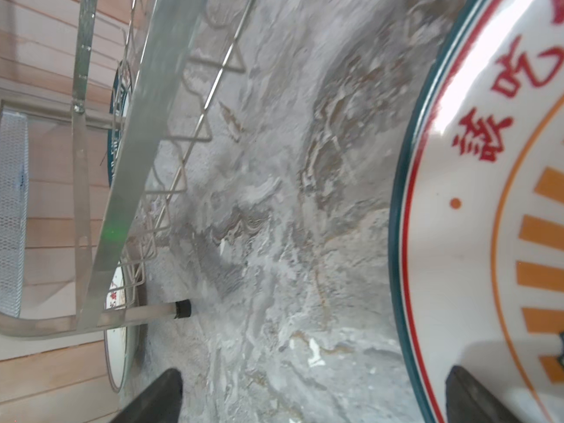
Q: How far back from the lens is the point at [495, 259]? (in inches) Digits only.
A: 3.1
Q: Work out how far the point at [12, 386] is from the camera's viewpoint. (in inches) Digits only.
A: 21.7
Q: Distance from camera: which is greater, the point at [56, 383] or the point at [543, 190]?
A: point at [56, 383]
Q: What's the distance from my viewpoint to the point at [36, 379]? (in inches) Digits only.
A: 22.3
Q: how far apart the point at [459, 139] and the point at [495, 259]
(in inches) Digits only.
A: 1.4
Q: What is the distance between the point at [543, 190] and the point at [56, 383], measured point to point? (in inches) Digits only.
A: 29.9
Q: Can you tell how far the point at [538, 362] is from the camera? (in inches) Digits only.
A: 2.8
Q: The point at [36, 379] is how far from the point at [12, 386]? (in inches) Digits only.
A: 1.2
